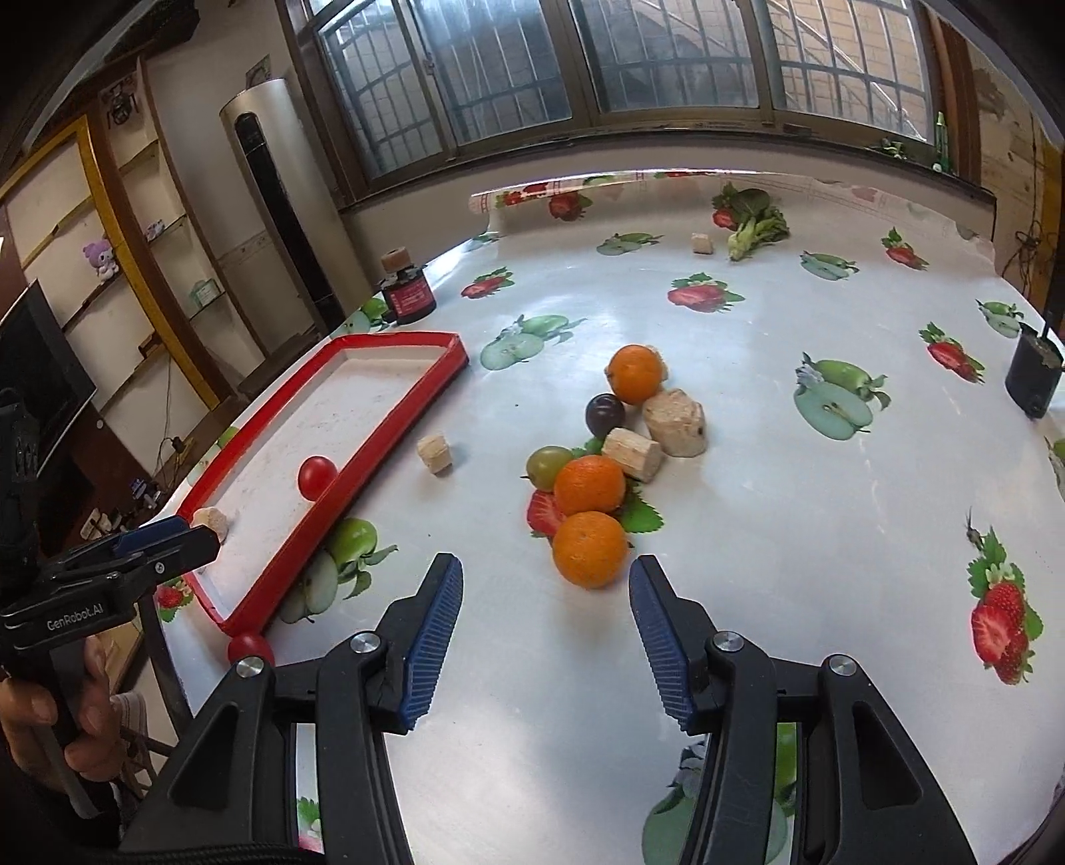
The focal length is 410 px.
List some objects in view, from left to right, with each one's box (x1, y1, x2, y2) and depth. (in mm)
1. red and white tray: [178, 332, 468, 636], 364 mm
2. red cherry tomato: [227, 633, 275, 665], 173 mm
3. red cherry tomato: [298, 456, 338, 502], 265 mm
4. dark glass bottle: [379, 247, 437, 325], 443 mm
5. green grape: [526, 446, 573, 492], 224 mm
6. dark purple grape: [585, 393, 626, 440], 239 mm
7. green leafy vegetable: [728, 206, 790, 261], 412 mm

